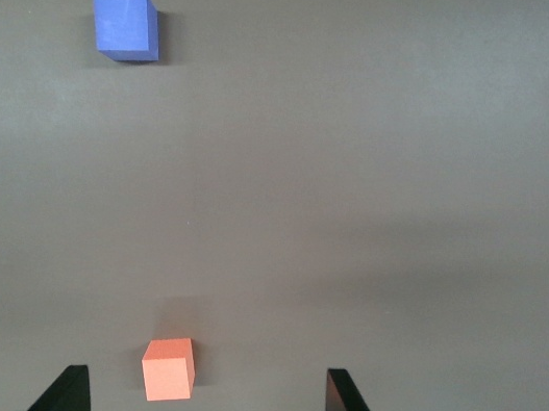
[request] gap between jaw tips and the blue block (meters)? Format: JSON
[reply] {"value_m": 0.432}
